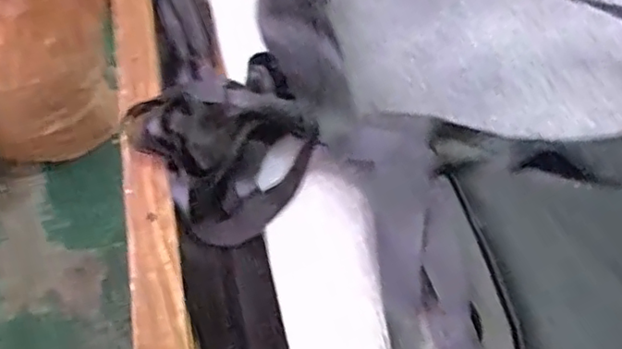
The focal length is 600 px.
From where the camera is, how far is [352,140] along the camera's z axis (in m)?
0.48

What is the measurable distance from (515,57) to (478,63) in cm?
3.6

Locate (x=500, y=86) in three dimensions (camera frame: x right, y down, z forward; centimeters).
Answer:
(17.2, -8.2, 58.2)

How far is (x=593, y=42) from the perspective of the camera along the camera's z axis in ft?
2.02

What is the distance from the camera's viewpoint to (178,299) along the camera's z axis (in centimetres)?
43.1

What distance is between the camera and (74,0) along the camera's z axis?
1243 mm

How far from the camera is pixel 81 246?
1.64 metres

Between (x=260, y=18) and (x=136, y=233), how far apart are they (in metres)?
0.26

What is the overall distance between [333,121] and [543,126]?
0.621ft

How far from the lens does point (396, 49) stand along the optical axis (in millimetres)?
588

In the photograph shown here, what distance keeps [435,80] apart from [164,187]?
0.884ft

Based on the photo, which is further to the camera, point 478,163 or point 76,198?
point 76,198

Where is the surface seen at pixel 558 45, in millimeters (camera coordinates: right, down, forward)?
(235, -125, 611)

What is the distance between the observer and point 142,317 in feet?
1.37

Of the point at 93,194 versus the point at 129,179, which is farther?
the point at 93,194

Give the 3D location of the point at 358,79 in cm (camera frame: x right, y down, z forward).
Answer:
(4.1, -8.6, 55.1)

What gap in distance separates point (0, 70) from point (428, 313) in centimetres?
131.6

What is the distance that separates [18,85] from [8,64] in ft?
0.30

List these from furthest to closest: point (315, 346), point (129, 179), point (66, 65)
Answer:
1. point (66, 65)
2. point (129, 179)
3. point (315, 346)

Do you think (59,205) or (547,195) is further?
(59,205)

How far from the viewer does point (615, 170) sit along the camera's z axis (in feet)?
1.55

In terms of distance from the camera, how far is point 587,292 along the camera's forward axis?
0.44 metres

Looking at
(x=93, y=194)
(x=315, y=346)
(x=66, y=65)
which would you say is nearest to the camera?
(x=315, y=346)
